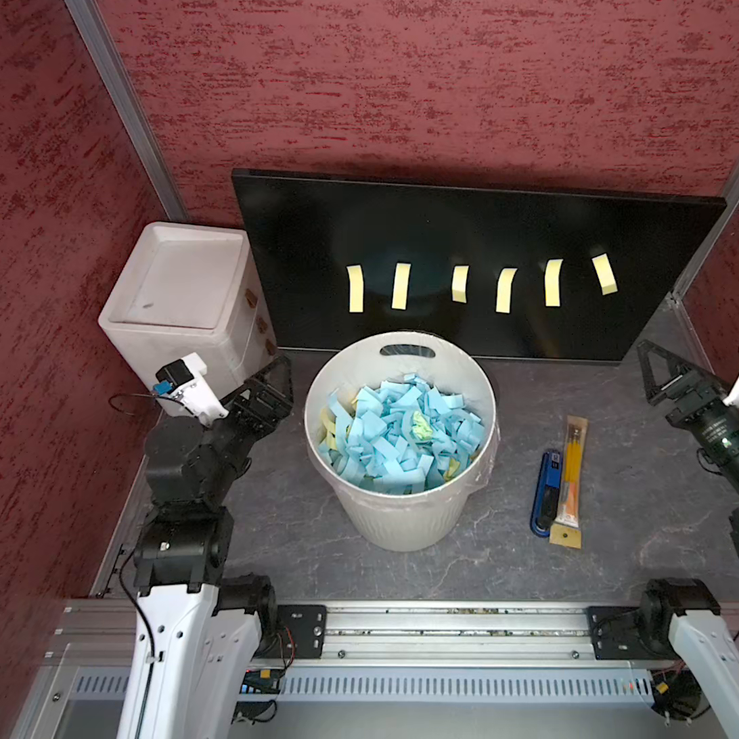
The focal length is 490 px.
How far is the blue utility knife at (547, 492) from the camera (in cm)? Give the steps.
Actual size ≈ 15.0 cm
Opposite edges: (540, 535), (554, 449)
Apparent size = √((554 - 540)² + (535 - 449)²) = 87 px
Distance from the camera = focal length · actual size / apparent size = 490 · 15.0 / 87 = 84.5 cm
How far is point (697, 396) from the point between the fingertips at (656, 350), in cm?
10.0
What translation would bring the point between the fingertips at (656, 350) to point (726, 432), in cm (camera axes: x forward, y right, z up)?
-9.6, 3.1, -8.6
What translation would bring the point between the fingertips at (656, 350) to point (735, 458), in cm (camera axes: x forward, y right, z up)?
-10.7, 3.4, -11.1
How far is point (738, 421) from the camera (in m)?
0.539
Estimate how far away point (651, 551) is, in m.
0.838
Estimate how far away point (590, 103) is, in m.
0.911
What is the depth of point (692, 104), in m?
0.915
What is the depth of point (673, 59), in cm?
85.3
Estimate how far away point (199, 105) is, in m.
0.918
